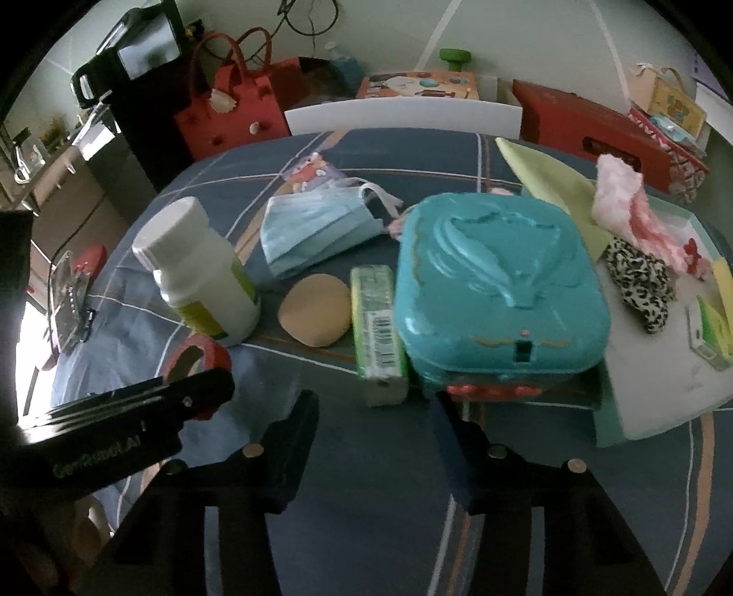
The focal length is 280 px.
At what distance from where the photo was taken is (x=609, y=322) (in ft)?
0.24

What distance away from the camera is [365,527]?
0.12 m

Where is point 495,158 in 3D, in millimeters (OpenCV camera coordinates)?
(144, -192, 265)

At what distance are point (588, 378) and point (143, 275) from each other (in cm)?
43.6

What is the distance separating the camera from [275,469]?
69 mm

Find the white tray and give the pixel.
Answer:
[660,366]

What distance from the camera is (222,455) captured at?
145mm

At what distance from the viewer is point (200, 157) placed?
49.1cm

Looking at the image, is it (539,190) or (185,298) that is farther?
(539,190)

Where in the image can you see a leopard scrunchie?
(639,284)

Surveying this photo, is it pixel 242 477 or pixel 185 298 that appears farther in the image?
pixel 185 298

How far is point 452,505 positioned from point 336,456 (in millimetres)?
66

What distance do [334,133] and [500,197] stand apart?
0.36 metres

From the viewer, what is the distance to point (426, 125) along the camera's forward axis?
35.6 cm

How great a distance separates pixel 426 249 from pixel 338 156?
28.0 cm

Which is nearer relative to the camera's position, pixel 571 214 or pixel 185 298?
pixel 185 298

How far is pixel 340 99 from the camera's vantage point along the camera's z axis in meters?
0.42

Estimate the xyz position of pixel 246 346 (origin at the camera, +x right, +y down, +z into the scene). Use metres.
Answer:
(-0.087, 0.017, 0.183)

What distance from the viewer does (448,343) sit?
80 millimetres
